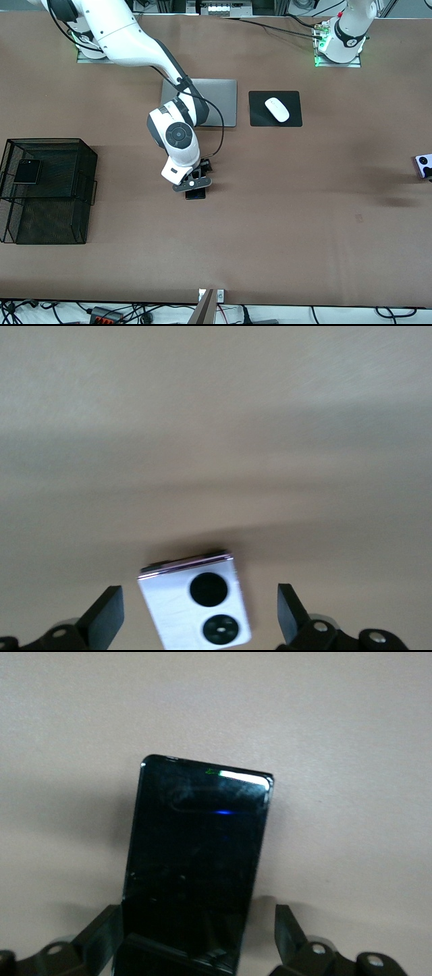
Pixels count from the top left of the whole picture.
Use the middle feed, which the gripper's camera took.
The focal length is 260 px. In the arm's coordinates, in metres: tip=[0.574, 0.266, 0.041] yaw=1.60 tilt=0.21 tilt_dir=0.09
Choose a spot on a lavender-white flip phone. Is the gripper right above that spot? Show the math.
Lavender-white flip phone: pixel (196, 600)
Going straight down, the gripper lands at: (203, 556)
Gap right in the image ≈ -0.006 m
Gap up in the image ≈ -0.036 m
Image right, in the arm's axes = (cos(yaw), sin(yaw)) = (cos(1.60), sin(1.60)) = (-0.029, 1.000)
Image up, in the arm's axes = (-sin(yaw), cos(yaw)) = (-1.000, -0.029)
Move = gap right × image right + gap up × image up = -0.006 × (-0.029, 1.000) + (-0.036) × (-1.000, -0.029) = (0.036, -0.005) m
New position = tip + move = (0.574, 0.266) + (0.036, -0.005) = (0.610, 0.261) m
Distance to move = √(0.036² + (-0.005)²) = 0.036 m
Lined up (within 0.02 m)? 0.036 ≥ 0.02, so no
